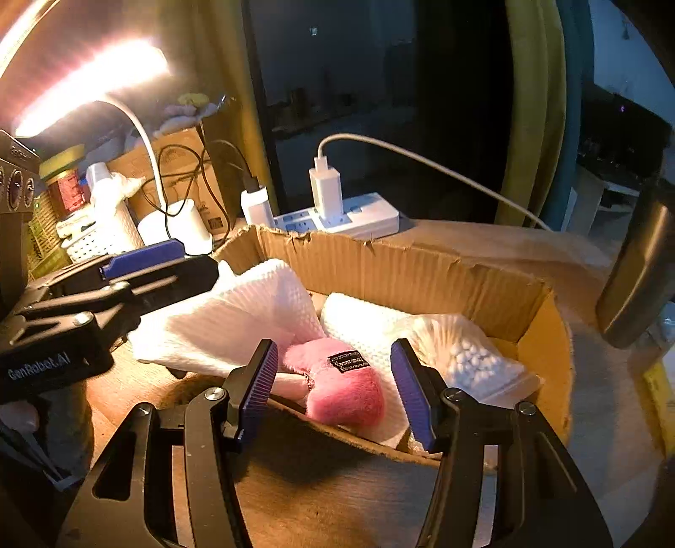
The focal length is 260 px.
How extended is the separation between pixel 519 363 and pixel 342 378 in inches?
4.31

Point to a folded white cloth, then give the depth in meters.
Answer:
(362, 324), 0.188 meters

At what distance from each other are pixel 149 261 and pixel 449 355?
0.622 ft

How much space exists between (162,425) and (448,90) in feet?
2.69

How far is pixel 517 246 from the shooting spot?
0.886ft

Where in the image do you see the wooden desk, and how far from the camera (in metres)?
(337,497), 0.120 metres

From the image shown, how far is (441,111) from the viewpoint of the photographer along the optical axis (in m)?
0.57

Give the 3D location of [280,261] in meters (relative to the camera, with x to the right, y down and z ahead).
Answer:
(-0.040, -0.010, 0.193)

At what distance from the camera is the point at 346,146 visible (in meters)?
0.63

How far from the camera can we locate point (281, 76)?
0.47 metres

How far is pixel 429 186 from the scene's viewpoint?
73.8 centimetres

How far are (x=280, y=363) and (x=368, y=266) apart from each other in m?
0.10

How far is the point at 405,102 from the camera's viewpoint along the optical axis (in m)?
0.57

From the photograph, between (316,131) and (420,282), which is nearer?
(420,282)

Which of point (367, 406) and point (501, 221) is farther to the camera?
point (501, 221)

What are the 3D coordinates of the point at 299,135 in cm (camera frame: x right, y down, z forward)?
(-8.8, -35.7, 59.2)

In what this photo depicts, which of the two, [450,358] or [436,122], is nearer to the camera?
[450,358]

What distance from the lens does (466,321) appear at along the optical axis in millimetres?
152

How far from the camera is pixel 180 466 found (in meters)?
0.13
